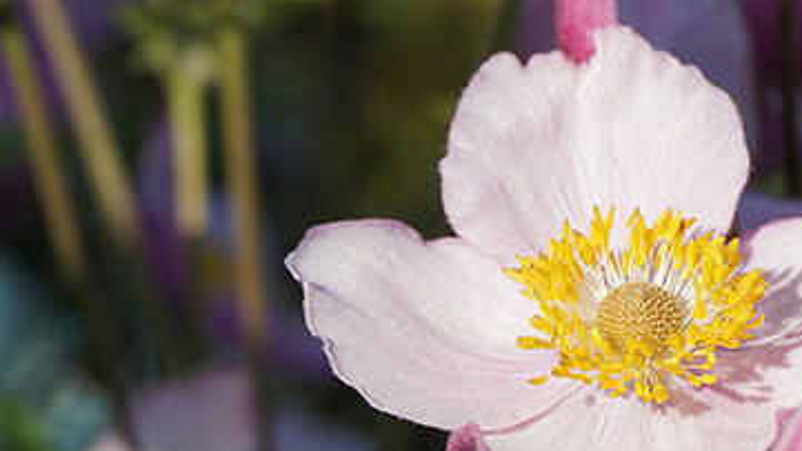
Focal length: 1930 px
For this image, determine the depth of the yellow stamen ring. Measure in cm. 18.7 cm
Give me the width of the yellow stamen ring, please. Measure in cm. 2.3 cm
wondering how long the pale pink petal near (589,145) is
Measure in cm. 2.9 cm
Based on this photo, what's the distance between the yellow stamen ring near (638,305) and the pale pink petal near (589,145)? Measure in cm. 1.6 cm
